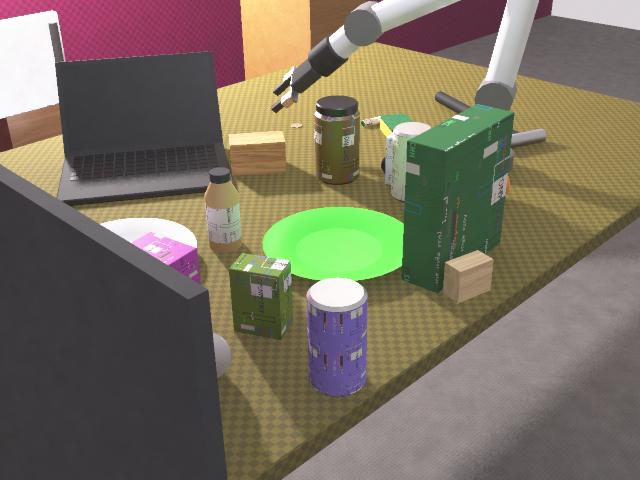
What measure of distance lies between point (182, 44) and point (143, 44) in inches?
8.28

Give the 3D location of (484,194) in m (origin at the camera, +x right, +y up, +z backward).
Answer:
(0.228, 0.063, -1.077)

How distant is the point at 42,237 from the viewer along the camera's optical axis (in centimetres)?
78.2

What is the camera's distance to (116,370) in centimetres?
76.7

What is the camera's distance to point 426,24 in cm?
481.1

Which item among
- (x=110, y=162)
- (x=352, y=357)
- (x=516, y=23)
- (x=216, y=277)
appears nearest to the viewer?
(x=352, y=357)

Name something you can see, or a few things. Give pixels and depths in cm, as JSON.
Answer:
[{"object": "can", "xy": [337, 336], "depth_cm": 82.6}, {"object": "plate", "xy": [337, 243], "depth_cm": 117.4}]

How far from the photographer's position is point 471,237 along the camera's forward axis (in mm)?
1086

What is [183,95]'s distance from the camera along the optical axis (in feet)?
4.975

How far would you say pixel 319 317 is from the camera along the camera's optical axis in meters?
0.821

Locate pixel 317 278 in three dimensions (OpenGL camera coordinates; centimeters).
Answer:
(-0.3, -5.3, -106.1)

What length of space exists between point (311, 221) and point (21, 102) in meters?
1.469

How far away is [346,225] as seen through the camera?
121.9 cm

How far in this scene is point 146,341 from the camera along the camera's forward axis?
2.268ft

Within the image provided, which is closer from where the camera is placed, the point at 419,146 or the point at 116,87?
the point at 419,146

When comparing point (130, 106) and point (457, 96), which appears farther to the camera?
point (457, 96)

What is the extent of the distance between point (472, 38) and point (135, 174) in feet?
13.894

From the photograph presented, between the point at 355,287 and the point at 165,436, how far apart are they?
0.253 meters
